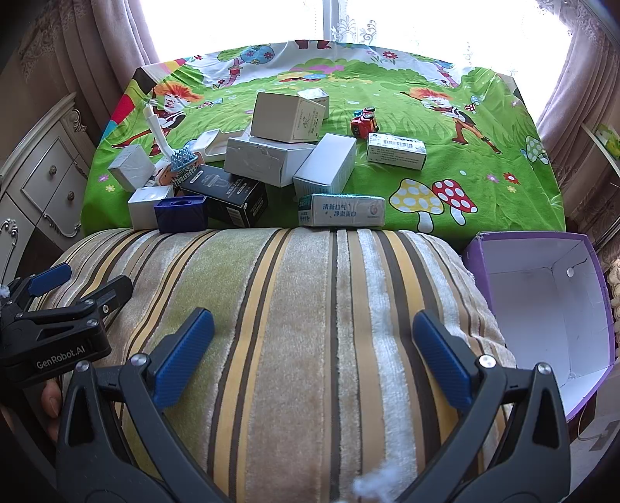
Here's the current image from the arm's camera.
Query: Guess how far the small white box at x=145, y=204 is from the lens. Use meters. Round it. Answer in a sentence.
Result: The small white box at x=145, y=204 sits about 0.19 meters away.
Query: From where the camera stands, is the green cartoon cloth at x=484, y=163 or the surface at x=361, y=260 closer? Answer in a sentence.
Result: The surface at x=361, y=260 is closest.
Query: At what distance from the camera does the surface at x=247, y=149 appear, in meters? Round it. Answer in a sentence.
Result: It's roughly 0.20 meters from the lens.
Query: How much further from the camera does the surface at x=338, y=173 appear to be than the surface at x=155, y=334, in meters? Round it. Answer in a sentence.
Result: Depth difference is 0.11 meters.
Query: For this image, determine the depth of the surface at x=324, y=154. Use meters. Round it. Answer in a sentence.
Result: The camera is 0.23 meters from the surface at x=324, y=154.
